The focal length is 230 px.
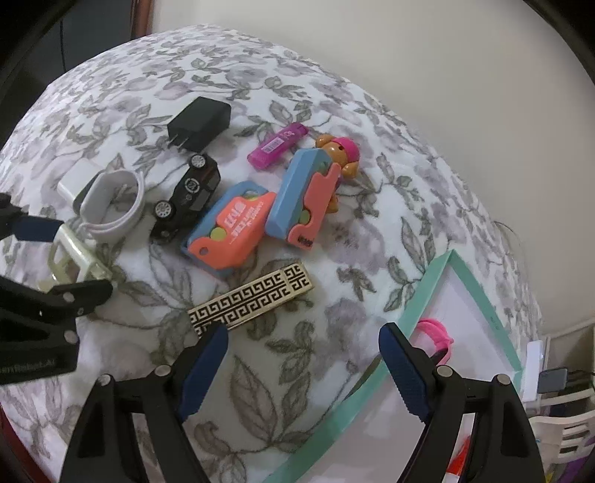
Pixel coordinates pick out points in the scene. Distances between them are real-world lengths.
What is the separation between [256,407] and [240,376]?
2.3cm

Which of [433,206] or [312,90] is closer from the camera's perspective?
[433,206]

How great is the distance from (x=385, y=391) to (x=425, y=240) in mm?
158

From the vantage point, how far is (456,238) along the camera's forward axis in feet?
0.798

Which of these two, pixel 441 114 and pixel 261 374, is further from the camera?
pixel 441 114

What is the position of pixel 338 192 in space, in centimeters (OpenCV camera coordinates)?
(3.4, -6.4, 20.3)

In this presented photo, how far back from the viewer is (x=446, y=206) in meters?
0.261

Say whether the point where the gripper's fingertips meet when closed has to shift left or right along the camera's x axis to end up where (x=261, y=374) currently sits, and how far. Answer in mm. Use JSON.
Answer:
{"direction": "left", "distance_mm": 26}

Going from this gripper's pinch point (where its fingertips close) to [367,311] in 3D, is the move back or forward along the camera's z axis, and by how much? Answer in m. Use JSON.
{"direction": "forward", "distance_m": 0.040}

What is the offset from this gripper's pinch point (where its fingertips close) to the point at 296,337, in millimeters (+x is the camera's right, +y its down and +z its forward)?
(-5, 14, 17)

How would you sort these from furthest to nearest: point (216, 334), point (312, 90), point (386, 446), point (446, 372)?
point (312, 90) > point (386, 446) > point (216, 334) > point (446, 372)

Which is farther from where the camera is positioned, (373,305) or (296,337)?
(373,305)

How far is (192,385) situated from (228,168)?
0.554ft

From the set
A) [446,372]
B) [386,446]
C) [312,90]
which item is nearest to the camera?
[446,372]

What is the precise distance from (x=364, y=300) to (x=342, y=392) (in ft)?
0.236

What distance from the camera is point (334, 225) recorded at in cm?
18.8

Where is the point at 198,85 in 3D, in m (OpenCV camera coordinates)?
(-0.138, -0.236, 0.215)

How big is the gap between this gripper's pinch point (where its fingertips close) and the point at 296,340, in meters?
0.023

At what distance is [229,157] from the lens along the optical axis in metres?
0.183

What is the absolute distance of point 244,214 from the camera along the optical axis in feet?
0.472

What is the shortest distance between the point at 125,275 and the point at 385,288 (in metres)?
0.200

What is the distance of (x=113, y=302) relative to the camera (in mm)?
114

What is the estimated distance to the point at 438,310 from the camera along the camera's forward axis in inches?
7.41

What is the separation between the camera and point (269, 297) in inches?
5.36

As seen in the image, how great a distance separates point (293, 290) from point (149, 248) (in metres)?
0.106

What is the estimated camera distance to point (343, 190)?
0.678ft

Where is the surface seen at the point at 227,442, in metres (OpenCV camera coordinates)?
(-0.047, 0.114, 0.106)
